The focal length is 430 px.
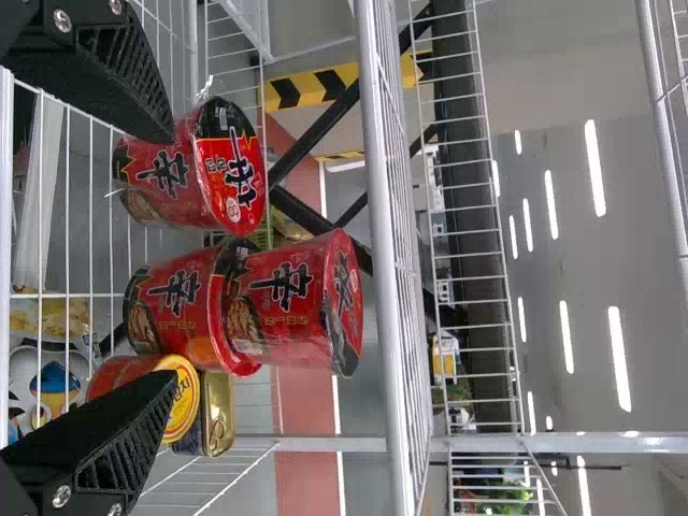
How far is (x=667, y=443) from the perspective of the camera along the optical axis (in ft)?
1.364

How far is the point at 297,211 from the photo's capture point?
0.714 m

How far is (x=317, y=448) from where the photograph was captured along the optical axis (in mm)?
496
